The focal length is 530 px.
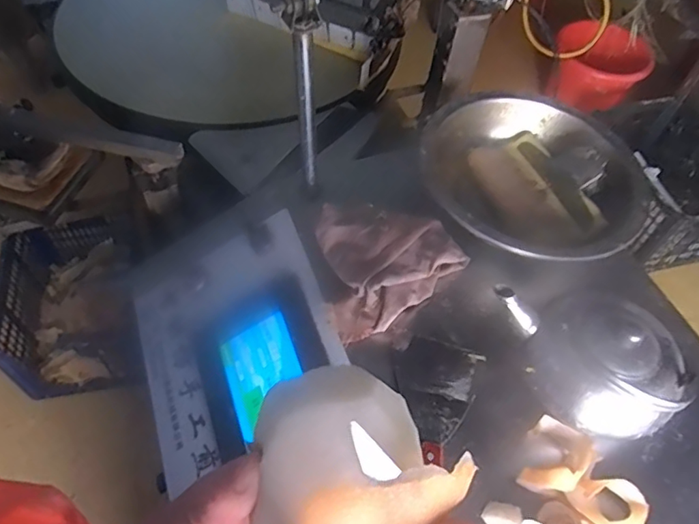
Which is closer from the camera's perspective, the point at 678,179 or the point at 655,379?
the point at 655,379

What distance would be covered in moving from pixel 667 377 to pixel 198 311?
485 millimetres

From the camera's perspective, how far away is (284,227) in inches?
24.85

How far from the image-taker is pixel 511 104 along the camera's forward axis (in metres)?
0.686

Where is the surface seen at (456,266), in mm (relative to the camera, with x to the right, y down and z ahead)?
(120, 4, 597)

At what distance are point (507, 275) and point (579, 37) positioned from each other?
1564 millimetres

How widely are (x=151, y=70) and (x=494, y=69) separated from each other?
4.211ft

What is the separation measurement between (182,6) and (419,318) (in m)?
1.265

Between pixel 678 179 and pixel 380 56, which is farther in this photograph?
pixel 678 179

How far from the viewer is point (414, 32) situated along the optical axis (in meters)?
1.016

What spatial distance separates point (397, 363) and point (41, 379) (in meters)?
1.025

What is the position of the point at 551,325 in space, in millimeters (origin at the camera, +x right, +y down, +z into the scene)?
(186, 58, 495)

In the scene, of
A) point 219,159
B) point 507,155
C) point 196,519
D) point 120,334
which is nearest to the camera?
point 196,519

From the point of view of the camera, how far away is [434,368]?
0.533 m

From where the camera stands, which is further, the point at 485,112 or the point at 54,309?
the point at 54,309

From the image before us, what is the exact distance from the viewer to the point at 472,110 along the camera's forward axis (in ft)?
2.251

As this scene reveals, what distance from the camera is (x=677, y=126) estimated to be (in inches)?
67.72

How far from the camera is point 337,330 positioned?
1.767 ft

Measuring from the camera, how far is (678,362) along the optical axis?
472mm

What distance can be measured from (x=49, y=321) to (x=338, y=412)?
134.5 cm

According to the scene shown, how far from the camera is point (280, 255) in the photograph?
62.2 centimetres

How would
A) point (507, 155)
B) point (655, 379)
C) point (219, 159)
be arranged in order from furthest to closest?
point (219, 159) → point (507, 155) → point (655, 379)

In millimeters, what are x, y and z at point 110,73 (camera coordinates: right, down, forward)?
(-661, -520, 1449)
